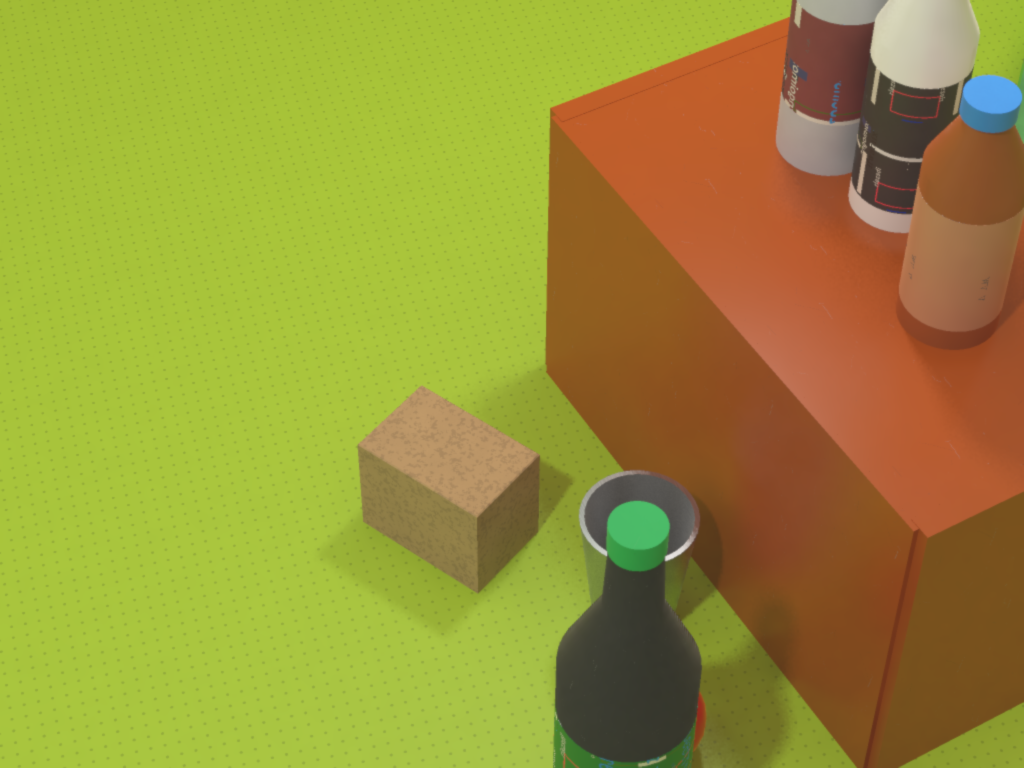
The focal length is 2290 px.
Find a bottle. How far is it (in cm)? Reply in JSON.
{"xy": [628, 660], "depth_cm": 114.9}
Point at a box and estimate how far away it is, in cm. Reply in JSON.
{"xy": [449, 488], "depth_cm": 140.6}
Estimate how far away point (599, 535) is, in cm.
140.8
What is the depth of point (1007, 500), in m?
1.204
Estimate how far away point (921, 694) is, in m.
1.312
